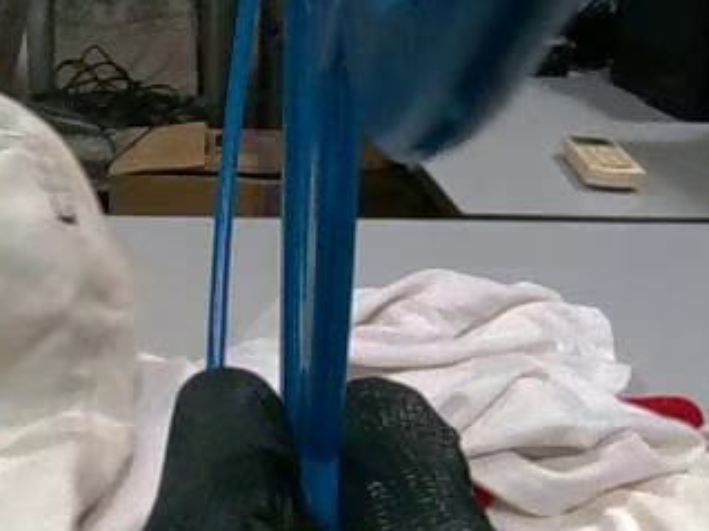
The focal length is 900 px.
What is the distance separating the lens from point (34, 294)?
240 millimetres

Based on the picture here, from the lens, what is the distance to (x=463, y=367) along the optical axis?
0.381 metres

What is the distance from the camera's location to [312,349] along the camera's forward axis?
7.7 cm

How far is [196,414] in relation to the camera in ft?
0.267

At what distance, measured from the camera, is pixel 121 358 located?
265mm

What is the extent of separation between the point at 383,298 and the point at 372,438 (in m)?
0.364

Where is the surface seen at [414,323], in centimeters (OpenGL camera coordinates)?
(2.8, -2.9, -44.2)

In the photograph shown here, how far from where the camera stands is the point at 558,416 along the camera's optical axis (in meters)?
0.338

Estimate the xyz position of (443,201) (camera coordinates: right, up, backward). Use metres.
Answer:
(0.072, 0.052, -0.784)

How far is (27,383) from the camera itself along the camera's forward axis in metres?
0.235

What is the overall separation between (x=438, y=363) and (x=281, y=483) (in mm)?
339

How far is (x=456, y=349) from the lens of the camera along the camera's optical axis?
422 mm

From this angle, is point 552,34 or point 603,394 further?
point 603,394

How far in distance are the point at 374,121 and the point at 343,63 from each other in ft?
0.035

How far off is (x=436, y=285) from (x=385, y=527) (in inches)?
15.97

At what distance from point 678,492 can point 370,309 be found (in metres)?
0.162

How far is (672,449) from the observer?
1.151 feet

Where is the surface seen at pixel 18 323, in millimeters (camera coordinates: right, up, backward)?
(-91, -16, -236)
